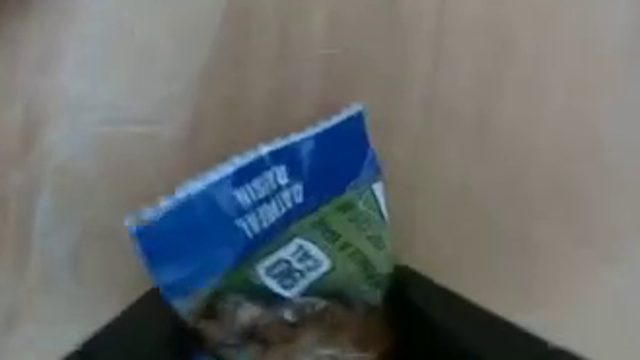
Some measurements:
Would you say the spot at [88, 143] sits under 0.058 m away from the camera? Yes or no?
No
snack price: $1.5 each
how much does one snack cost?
$1.5
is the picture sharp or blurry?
pretty blurry
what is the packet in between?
the two black gripper fingers
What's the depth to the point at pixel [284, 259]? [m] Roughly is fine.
Around 0.08 m
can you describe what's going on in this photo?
a snack packet with a blue top and a green section is at the bottom of the view, between two dark gripper fingers. behind it is a plain, light brown surface that looks like wood. the whole shot is a bit blurry.
